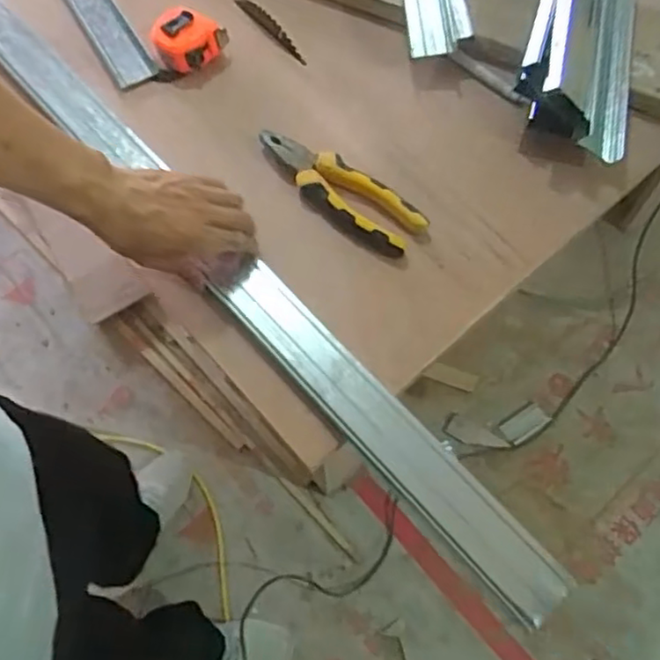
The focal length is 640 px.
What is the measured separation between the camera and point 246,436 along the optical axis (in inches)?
50.64

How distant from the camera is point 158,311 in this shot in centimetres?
138.5

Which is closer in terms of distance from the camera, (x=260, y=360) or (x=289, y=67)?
(x=260, y=360)

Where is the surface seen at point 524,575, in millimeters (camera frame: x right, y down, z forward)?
(145, 183, 476)

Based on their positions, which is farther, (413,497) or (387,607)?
(387,607)

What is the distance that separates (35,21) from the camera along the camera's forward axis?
2.365 feet

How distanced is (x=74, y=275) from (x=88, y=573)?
65.2 cm

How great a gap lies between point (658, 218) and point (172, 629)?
1313mm

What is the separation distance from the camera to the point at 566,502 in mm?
1228

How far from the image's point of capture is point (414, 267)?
0.617m

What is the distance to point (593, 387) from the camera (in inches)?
52.45

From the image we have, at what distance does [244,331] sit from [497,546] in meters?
0.278

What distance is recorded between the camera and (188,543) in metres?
1.212

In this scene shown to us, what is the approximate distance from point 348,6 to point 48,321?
38.06 inches

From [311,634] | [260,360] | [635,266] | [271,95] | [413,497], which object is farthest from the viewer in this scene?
[635,266]

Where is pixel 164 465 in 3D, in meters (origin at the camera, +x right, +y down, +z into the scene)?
(-0.329, 0.268, 1.262)

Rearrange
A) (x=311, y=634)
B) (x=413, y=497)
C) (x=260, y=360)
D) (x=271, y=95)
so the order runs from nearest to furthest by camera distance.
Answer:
1. (x=413, y=497)
2. (x=260, y=360)
3. (x=271, y=95)
4. (x=311, y=634)

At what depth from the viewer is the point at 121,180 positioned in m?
0.524

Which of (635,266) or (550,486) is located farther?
(635,266)

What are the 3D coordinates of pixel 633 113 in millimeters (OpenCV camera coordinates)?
(321, -230, 673)

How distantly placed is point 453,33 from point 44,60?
1.443 feet

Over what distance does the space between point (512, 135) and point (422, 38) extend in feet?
0.467

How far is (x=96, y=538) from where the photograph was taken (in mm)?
1058
